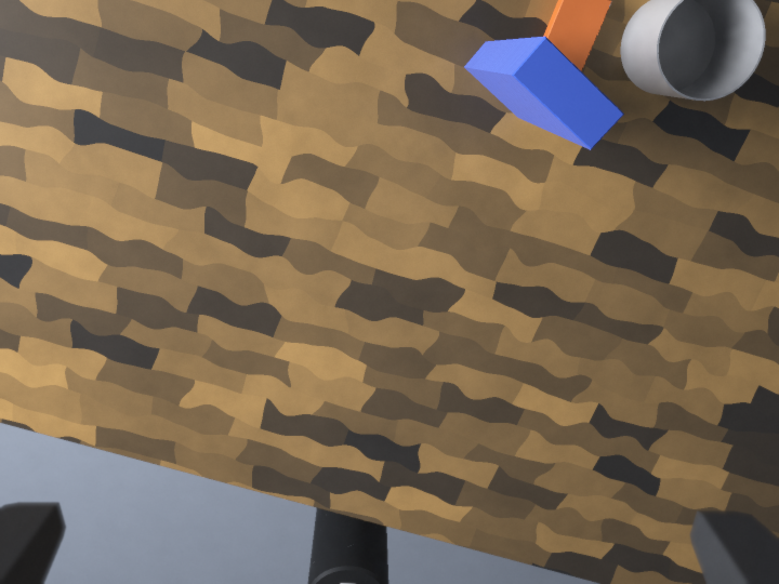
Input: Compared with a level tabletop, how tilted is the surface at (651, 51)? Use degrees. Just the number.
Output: 89
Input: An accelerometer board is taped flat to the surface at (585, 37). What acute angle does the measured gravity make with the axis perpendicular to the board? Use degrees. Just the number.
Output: 0
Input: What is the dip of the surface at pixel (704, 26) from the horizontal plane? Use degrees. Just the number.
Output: 0
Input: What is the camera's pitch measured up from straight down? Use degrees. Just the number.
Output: 19
